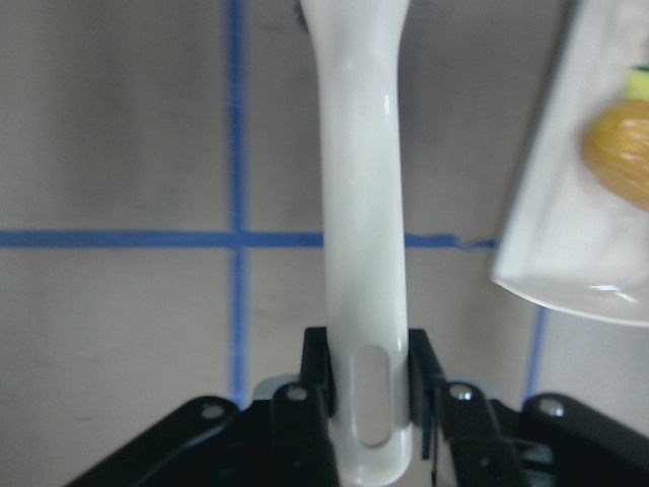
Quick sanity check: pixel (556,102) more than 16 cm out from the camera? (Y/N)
Y
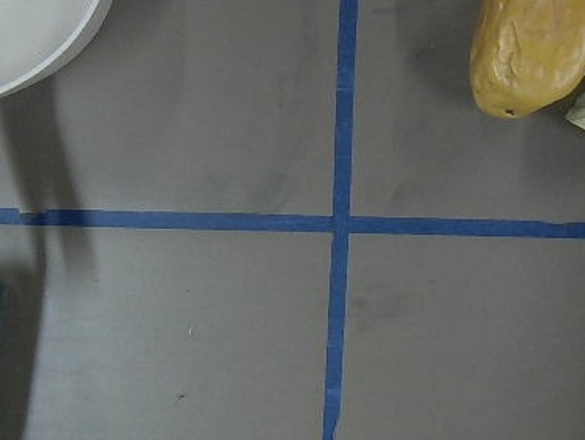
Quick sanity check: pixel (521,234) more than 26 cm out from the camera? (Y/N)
Y
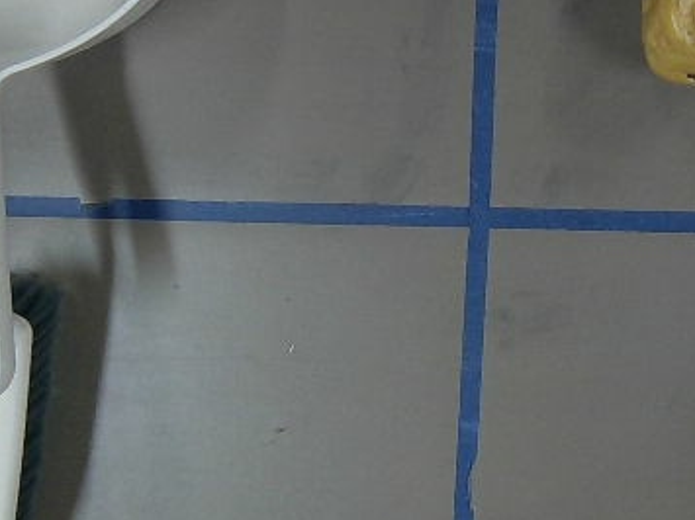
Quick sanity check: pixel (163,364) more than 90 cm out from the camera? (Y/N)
N
